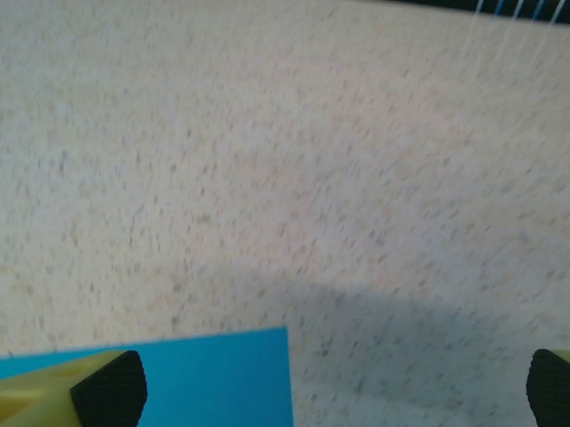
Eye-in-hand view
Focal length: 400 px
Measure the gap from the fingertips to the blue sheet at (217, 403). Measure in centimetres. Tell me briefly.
The blue sheet at (217, 403) is 10.4 cm away.

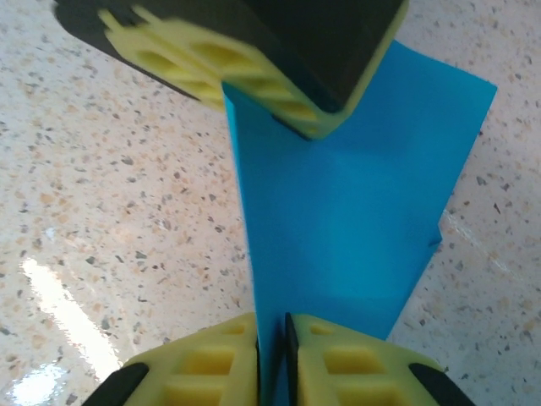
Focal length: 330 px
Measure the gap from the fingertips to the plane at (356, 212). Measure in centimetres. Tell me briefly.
The plane at (356, 212) is 5.4 cm away.

